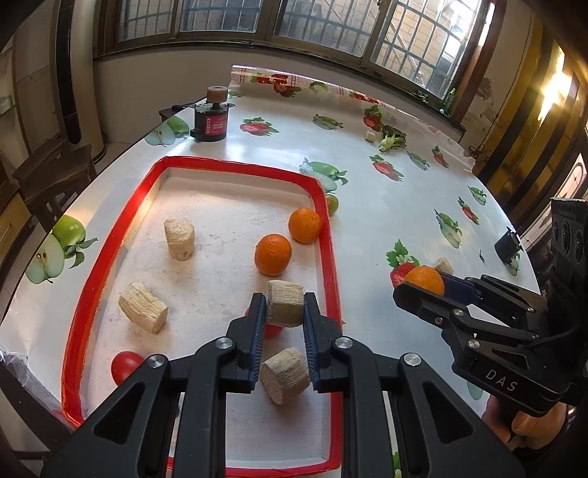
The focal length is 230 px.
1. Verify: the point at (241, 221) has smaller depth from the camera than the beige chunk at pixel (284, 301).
nope
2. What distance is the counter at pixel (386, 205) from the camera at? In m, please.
Roughly 0.326 m.
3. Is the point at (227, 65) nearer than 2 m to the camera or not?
yep
